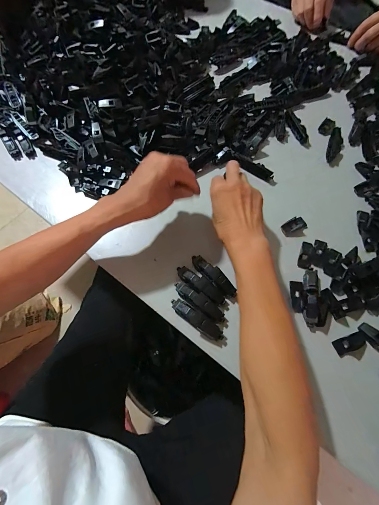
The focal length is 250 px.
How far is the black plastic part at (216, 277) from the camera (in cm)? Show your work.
Endpoints: (192, 256), (236, 296)
Real span ≈ 8.4 cm
Span in pixels = √((236 − 192)² + (296 − 256)²) = 59 px
Depth = focal length × real span / span in pixels = 250 × 8.4 / 59 = 35.6 cm
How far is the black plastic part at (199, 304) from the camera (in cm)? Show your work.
Endpoints: (174, 285), (225, 319)
Real span ≈ 8.2 cm
Span in pixels = √((225 − 174)² + (319 − 285)²) = 61 px
Depth = focal length × real span / span in pixels = 250 × 8.2 / 61 = 33.6 cm
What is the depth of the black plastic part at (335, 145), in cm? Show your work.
Endpoints: (339, 127), (330, 165)
Real span ≈ 7.0 cm
Span in pixels = √((339 − 330)² + (165 − 127)²) = 39 px
Depth = focal length × real span / span in pixels = 250 × 7.0 / 39 = 44.9 cm
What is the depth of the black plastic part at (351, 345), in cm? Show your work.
Endpoints: (335, 350), (365, 337)
Real span ≈ 4.3 cm
Span in pixels = √((365 − 335)² + (350 − 337)²) = 33 px
Depth = focal length × real span / span in pixels = 250 × 4.3 / 33 = 32.6 cm
